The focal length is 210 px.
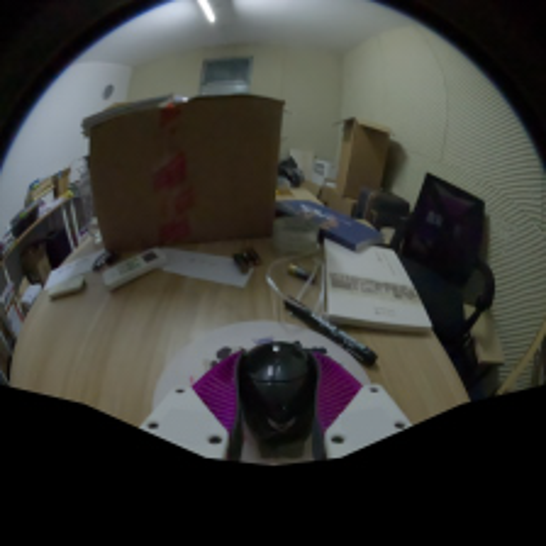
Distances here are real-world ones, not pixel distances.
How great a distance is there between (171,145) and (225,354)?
364mm

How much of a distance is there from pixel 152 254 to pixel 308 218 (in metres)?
0.336

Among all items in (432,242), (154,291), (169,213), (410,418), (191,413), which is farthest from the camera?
(432,242)

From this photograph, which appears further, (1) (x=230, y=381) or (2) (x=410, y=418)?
(2) (x=410, y=418)

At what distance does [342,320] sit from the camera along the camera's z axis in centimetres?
26.8

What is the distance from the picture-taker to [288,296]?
0.293 m

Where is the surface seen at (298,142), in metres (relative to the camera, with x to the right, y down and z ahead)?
(0.439, -2.265, 3.210)

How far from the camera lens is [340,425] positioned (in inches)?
2.66

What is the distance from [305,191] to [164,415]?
0.982m

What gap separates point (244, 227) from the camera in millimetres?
456

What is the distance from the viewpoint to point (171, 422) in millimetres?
64

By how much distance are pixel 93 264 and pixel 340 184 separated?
87.77 inches

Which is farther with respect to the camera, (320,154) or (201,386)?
(320,154)

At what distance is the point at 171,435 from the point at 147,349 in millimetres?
199

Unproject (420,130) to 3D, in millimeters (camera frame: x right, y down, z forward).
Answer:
(1275, -1232, 1161)

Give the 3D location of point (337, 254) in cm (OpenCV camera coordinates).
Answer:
(12.5, -3.5, 40.2)

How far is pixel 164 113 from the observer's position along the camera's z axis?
267 mm

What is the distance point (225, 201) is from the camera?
406 mm

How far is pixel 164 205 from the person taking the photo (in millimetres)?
375

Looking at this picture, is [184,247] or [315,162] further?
[315,162]

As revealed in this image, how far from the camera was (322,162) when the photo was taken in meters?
3.050

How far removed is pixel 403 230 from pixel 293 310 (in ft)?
3.524

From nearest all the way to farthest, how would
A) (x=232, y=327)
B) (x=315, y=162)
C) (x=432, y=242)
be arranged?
(x=232, y=327), (x=432, y=242), (x=315, y=162)
